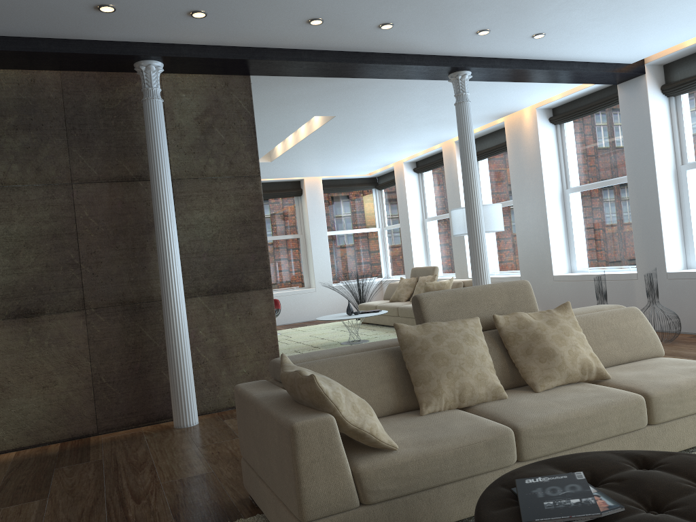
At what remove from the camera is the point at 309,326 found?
11371 mm

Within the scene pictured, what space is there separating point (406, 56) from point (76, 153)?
9.73ft

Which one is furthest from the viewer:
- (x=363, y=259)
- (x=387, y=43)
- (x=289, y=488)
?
(x=363, y=259)

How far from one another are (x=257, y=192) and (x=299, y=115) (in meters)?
2.33

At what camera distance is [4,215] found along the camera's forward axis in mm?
4581

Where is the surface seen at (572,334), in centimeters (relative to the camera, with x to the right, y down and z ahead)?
(124, 41, 332)

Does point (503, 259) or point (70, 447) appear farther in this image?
point (503, 259)

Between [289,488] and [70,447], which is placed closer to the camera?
[289,488]

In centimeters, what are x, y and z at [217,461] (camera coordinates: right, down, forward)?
(-82, 126, 378)

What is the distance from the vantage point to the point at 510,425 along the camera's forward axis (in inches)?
105

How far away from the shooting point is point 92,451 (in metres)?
4.32

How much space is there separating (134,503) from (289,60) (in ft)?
11.7

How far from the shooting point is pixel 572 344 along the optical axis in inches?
128

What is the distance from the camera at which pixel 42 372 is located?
4.64 meters

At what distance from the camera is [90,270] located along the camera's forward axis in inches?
189

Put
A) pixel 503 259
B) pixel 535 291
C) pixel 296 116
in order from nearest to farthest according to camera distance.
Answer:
pixel 296 116, pixel 535 291, pixel 503 259

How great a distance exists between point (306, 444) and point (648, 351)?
2.42m

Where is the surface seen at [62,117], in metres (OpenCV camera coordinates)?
(-2.26, -1.14, 4.77)

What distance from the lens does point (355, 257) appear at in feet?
44.2

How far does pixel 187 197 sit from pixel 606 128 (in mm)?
5476

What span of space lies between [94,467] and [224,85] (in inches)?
127

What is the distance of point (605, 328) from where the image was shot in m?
3.62

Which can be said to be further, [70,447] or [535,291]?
[535,291]
